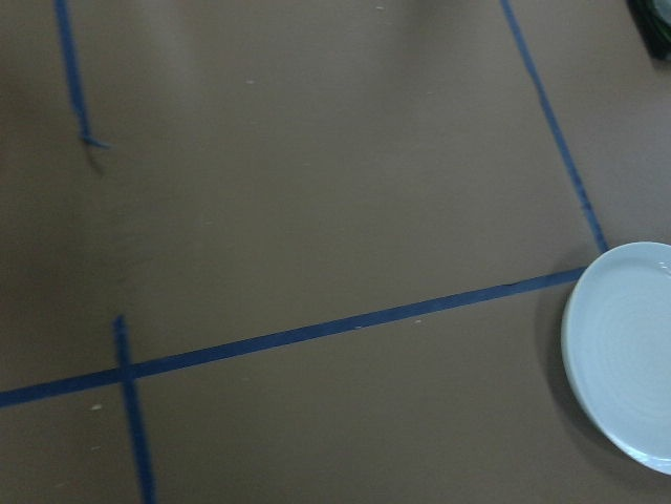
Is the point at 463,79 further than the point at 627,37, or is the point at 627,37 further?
the point at 627,37

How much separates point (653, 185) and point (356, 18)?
309mm

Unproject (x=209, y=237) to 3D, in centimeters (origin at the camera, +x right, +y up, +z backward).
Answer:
(-9.2, 1.2, -35.5)

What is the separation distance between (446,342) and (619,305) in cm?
16.1

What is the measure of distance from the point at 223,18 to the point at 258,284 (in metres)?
0.234

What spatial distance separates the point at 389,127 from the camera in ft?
1.345

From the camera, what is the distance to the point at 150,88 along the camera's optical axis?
380 millimetres

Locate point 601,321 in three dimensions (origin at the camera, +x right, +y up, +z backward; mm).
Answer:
(218, -55, -400)

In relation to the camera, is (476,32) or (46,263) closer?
(46,263)

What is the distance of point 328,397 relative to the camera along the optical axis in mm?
338

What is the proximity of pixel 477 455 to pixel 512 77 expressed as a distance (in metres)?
0.329

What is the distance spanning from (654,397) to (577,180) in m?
0.191

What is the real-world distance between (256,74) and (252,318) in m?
0.202

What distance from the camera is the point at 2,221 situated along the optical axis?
33.2cm

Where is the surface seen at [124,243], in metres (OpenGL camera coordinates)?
(-0.149, 0.008, -0.343)

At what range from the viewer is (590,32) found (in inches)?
19.10

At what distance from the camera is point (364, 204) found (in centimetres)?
38.5

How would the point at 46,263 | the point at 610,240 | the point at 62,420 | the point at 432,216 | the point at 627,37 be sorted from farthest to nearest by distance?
1. the point at 627,37
2. the point at 610,240
3. the point at 432,216
4. the point at 46,263
5. the point at 62,420

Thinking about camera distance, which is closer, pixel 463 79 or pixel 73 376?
pixel 73 376

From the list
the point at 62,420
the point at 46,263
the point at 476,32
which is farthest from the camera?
the point at 476,32

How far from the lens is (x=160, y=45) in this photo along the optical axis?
0.394 metres

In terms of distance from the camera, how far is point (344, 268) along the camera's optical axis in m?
0.366

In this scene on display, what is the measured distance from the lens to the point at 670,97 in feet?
1.563
